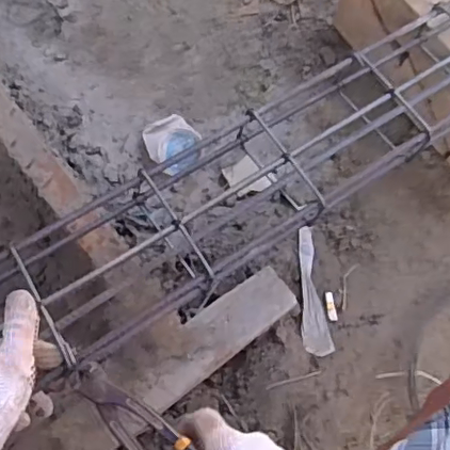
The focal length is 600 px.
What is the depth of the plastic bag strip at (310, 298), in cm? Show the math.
Edges: (298, 230), (323, 357)
True size ≈ 18.1 cm
Size in pixels = sqrt((323 - 298)^2 + (357 - 230)^2) = 129 px
Distance = focal length * true size / size in pixels = 600 * 18.1 / 129 = 84.2 cm
